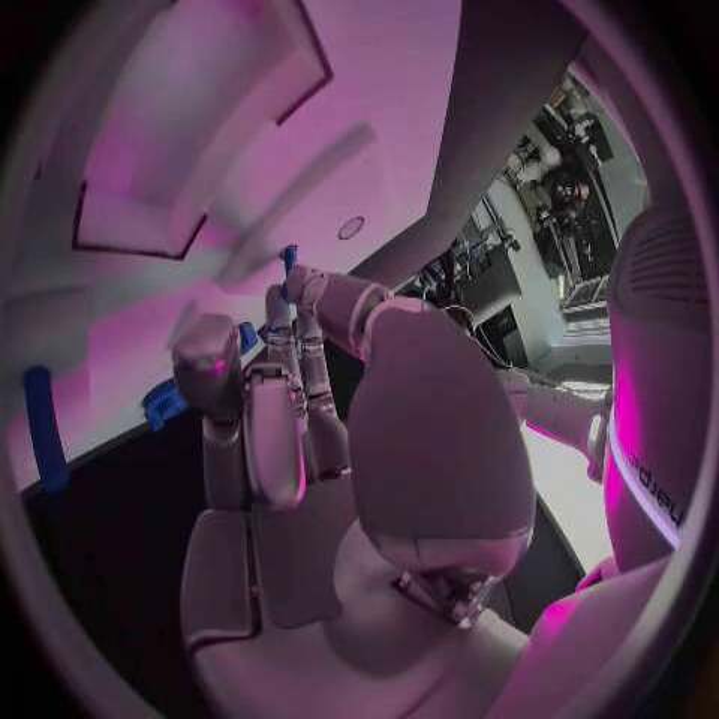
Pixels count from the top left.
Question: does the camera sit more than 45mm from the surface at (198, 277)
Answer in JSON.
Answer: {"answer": true}

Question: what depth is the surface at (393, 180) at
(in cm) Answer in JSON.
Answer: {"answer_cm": 11.9}

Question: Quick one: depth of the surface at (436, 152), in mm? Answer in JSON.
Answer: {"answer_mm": 109}

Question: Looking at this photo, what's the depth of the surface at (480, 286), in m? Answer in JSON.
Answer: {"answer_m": 1.293}

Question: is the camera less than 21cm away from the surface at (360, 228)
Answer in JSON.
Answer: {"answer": true}

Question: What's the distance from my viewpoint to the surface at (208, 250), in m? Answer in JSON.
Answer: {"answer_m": 0.076}

